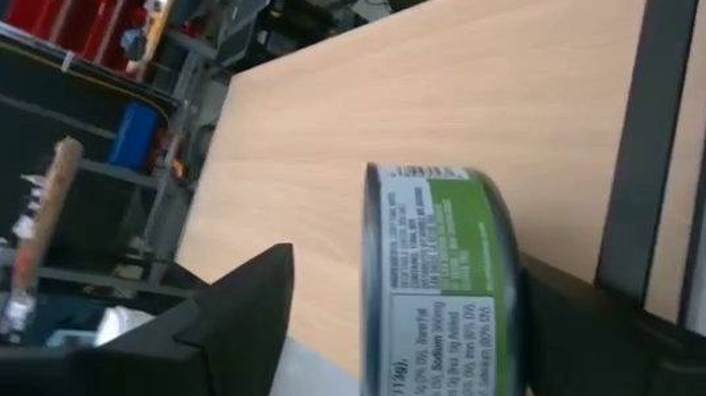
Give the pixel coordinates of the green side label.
(444, 295)
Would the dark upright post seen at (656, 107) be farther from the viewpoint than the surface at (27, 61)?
No
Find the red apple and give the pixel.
I can't find the red apple in this picture.
